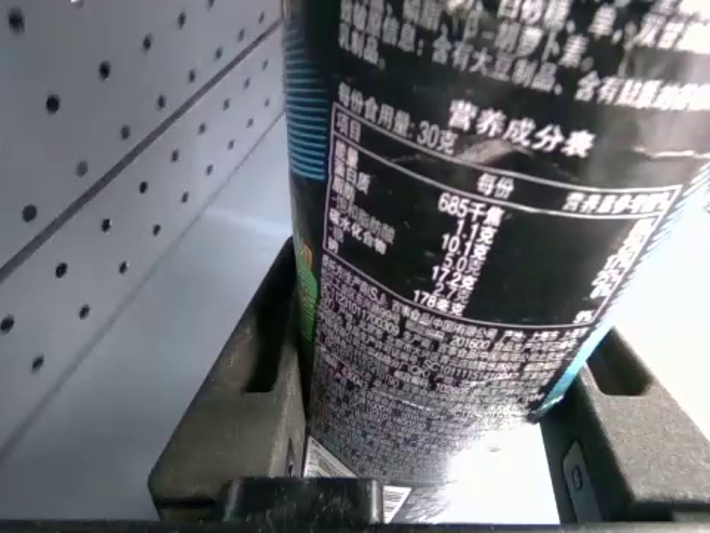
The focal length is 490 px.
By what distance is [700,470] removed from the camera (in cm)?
6.7

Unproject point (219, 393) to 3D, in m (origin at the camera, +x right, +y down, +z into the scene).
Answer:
(-0.021, 0.020, 0.077)

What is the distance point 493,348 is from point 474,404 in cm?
1.4

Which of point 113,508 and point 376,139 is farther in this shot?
point 113,508

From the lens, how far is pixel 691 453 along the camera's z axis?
0.228 feet

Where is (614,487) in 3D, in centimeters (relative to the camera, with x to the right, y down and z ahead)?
(3.8, 3.2, 6.8)

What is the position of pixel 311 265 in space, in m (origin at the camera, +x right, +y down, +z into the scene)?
(-0.006, 0.000, 0.072)

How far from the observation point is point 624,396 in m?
0.08

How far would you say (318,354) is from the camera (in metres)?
0.08

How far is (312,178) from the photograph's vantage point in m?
0.06

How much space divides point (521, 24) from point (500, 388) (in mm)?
51

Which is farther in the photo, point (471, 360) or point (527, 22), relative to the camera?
point (471, 360)

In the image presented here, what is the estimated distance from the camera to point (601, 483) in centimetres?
7.2

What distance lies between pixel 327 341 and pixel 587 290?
39 millimetres

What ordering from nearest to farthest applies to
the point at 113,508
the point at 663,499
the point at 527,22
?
the point at 527,22 → the point at 663,499 → the point at 113,508

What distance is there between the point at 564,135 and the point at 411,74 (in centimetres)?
1.6

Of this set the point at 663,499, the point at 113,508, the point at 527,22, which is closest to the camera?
the point at 527,22

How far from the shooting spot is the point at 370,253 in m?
0.06

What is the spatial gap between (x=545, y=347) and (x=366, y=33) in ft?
0.15

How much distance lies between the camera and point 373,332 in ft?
0.23

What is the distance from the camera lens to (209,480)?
66 mm
